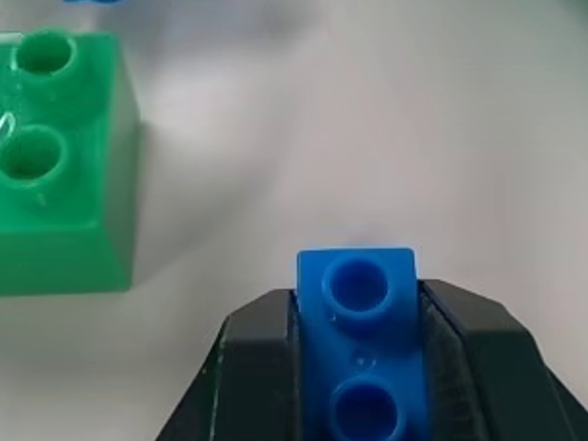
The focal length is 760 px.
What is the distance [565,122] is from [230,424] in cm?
8.6

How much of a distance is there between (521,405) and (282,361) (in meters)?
0.023

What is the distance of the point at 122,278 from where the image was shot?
0.358 feet

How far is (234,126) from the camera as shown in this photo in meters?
0.128

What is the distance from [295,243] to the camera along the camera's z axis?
11.6cm

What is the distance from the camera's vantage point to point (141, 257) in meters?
0.116

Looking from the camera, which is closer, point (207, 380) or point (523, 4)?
point (207, 380)

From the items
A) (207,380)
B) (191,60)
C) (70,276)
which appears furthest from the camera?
(191,60)

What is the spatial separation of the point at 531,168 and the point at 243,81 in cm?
5.0

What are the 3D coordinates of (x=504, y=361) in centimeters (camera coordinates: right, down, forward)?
(2.1, 1.4, 7.3)

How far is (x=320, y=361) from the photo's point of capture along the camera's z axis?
0.091 metres

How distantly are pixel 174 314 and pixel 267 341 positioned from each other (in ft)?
0.115

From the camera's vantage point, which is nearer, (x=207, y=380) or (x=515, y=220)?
(x=207, y=380)

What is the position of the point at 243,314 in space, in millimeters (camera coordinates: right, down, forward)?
(-6, 11, 90)

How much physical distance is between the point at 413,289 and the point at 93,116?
0.048 m

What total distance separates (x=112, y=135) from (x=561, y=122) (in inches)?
2.89

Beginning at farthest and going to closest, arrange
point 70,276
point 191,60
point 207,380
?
point 191,60 > point 70,276 > point 207,380

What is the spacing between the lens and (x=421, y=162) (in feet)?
0.405

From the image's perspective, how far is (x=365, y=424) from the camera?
87 millimetres

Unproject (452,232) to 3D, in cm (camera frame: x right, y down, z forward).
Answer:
(2.4, 0.2, 11.7)

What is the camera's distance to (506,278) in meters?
0.113

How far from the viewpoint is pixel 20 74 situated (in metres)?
0.099

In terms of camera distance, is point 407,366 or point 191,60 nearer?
point 407,366
